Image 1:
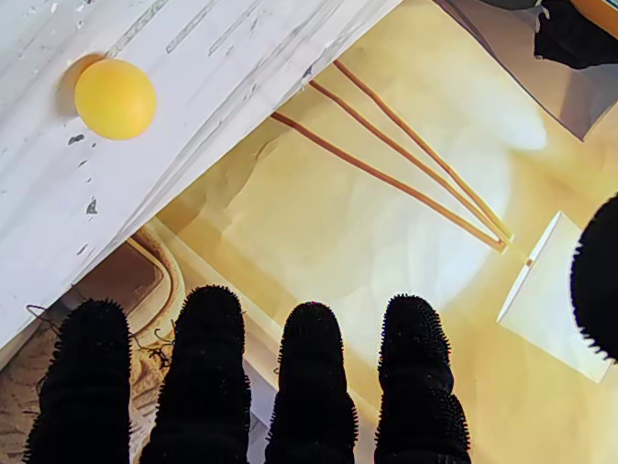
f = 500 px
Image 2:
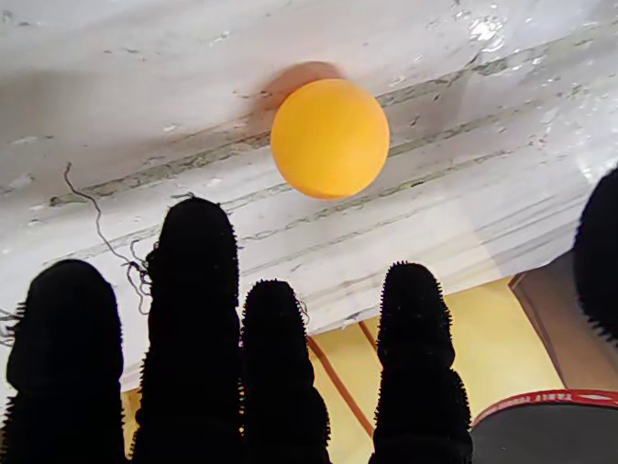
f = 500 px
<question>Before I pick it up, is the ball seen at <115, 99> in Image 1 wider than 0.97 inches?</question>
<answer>yep</answer>
